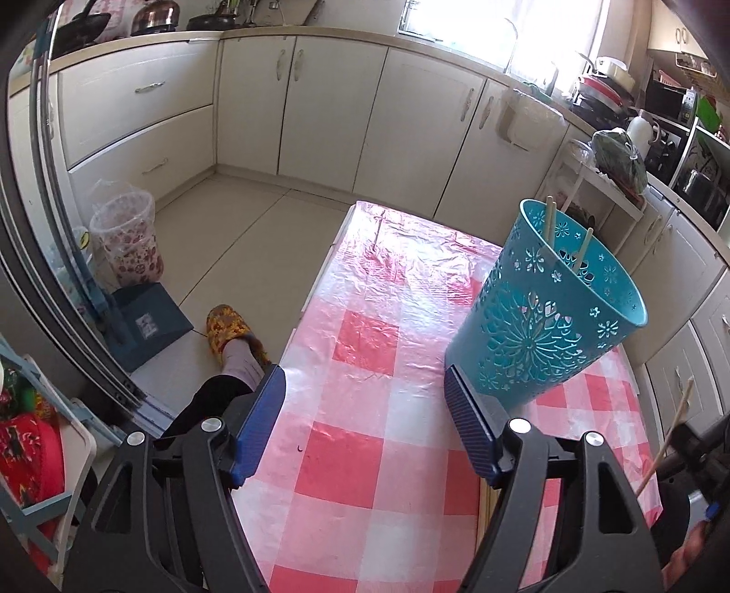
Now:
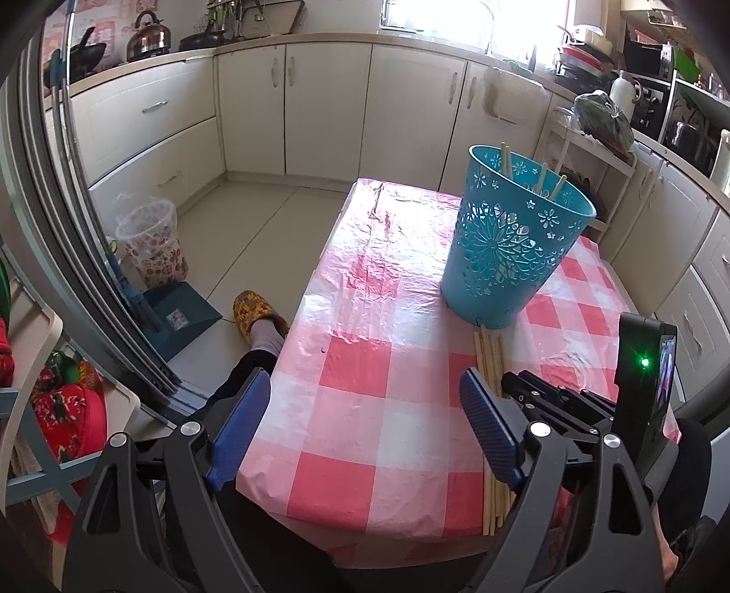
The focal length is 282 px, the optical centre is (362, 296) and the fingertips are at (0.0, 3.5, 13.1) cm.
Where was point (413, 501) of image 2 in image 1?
out of view
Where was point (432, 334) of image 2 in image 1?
[432, 426]
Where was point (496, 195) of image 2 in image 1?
[554, 290]
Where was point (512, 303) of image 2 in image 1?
[528, 395]
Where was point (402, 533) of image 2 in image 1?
out of view
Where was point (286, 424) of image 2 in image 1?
[257, 537]
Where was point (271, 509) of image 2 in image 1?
out of view
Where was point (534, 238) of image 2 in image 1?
[583, 347]
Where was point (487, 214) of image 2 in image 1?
[533, 308]
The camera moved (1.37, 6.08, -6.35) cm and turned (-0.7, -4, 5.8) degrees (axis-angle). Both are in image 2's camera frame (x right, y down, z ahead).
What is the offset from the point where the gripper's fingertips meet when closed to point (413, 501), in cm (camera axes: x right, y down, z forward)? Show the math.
Same point in image 1: out of view, so can't triangulate
Estimated depth ~ 15.9 cm
Right of the camera ~ 3.6 cm
Down from the camera ~ 14.6 cm
Offset = (right, down, depth) - fingertips = (3.6, 14.6, 15.9) - (0.0, 3.5, 13.1) = (3.6, 11.1, 2.8) cm
Would closing now pinch that exact spot? no
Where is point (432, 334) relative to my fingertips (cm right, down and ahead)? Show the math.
Same point in image 1: (432, 426)
Lens distortion: too large to triangulate
Estimated depth ~ 27.0 cm
Right of the camera ~ 6.9 cm
Down from the camera ~ 3.7 cm
Offset = (right, down, depth) - fingertips = (6.9, 3.7, 27.0) - (0.0, 3.5, 13.1) = (6.9, 0.2, 13.9) cm
Would closing now pinch that exact spot? no
